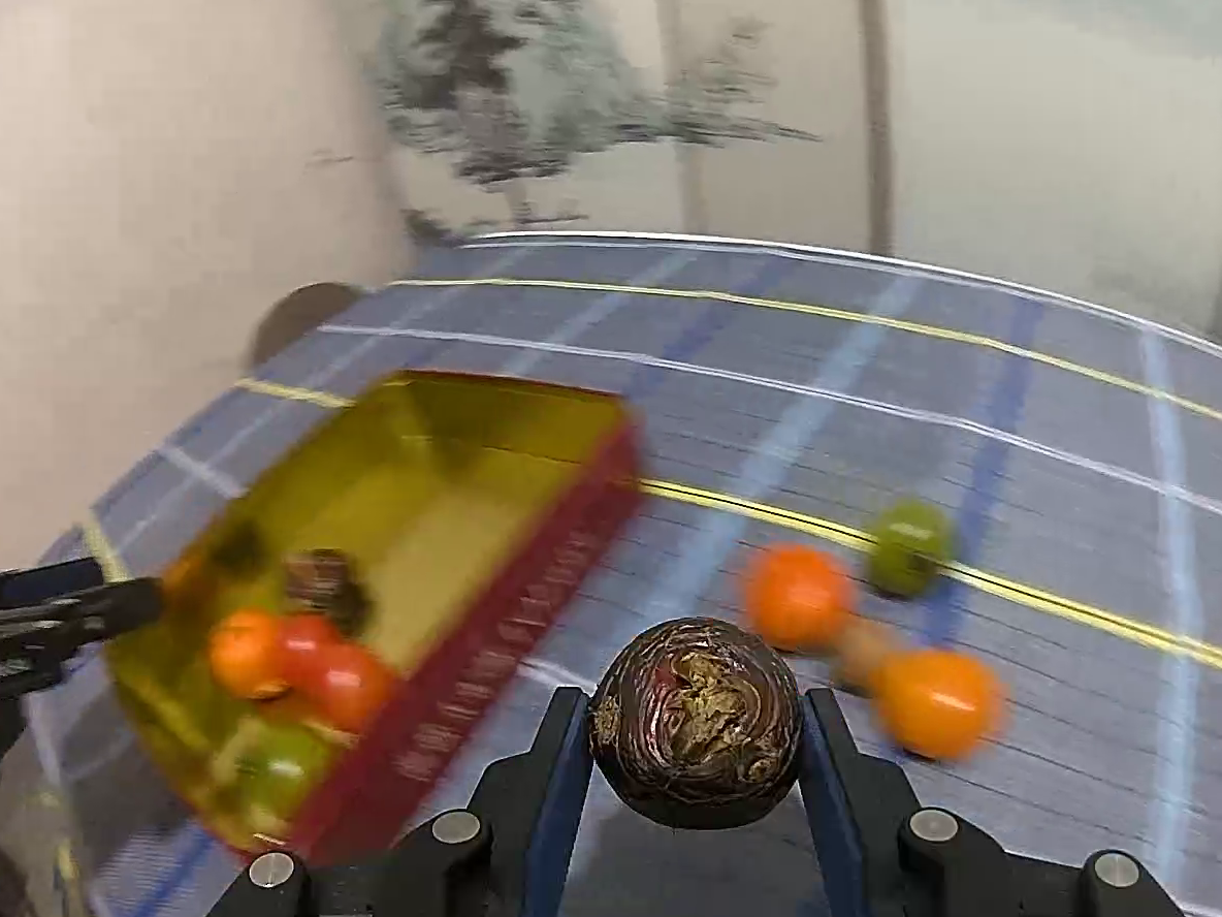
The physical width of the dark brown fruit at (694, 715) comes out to 38 millimeters.
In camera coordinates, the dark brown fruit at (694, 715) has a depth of 102 millimeters.
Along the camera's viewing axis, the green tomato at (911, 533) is 220 millimeters out.
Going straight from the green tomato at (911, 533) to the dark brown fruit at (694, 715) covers 145 millimeters.
